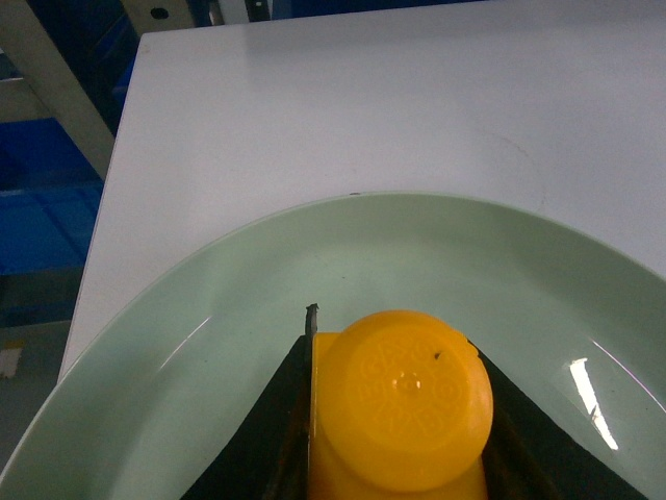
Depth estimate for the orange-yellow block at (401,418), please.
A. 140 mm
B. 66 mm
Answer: B
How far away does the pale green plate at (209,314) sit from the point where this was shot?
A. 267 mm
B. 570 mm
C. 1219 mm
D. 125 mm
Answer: D
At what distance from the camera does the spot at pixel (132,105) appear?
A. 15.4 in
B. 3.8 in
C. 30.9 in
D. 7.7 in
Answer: D
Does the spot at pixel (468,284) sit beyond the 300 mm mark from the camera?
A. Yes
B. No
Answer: B
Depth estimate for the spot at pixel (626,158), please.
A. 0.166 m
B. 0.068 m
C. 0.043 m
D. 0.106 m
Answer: A
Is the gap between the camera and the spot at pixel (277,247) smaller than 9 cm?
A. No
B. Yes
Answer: A
